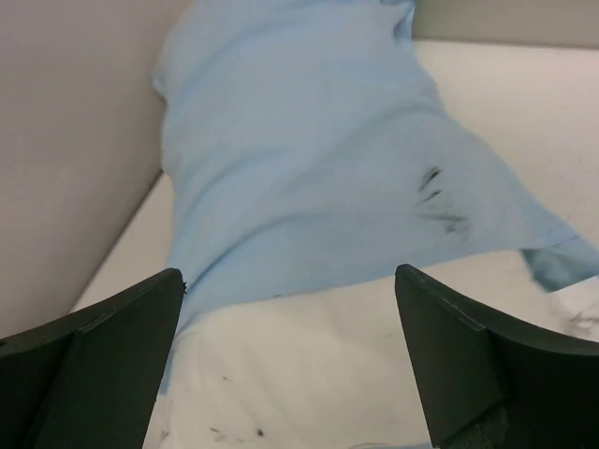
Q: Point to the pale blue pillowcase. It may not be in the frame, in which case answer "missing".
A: (309, 159)
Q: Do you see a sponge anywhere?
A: no
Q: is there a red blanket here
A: no
